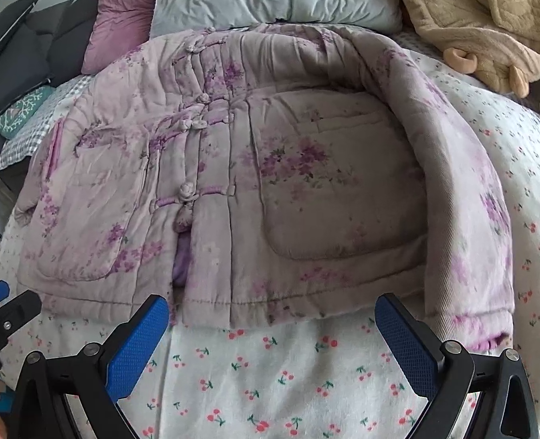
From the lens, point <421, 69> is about 14 inches away.
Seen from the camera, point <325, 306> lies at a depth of 7 inches.
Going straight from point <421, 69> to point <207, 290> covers 21 inches.
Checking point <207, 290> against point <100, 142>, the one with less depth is point <207, 290>.
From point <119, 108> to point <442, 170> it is 19 inches.
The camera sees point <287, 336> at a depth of 8 inches.
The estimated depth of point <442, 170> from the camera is 6 inches.
